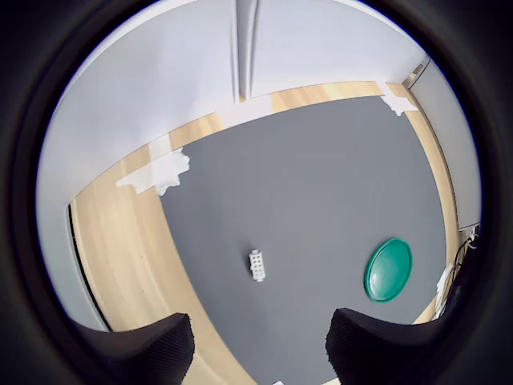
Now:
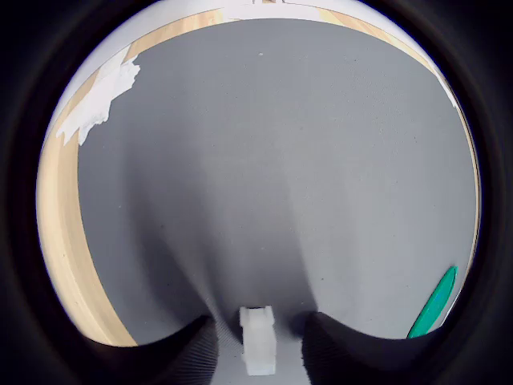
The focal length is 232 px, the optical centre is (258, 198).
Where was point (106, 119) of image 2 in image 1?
[178, 184]
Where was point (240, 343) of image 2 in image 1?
[252, 275]
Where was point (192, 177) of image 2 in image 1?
[228, 207]
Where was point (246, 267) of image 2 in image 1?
[250, 237]
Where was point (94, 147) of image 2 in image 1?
[174, 197]
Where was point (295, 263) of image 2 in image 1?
[268, 233]
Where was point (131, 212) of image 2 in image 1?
[203, 223]
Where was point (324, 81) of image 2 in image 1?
[272, 161]
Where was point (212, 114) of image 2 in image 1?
[231, 184]
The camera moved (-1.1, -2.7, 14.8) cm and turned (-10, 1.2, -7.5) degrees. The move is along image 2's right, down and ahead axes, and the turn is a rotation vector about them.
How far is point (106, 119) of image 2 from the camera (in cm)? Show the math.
In image 1: (178, 184)
Lens distortion: too large to triangulate
Estimated depth ≈ 7.3 cm
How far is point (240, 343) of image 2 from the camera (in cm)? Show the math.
In image 1: (252, 275)
Lens distortion: too large to triangulate
Estimated depth ≈ 7.7 cm
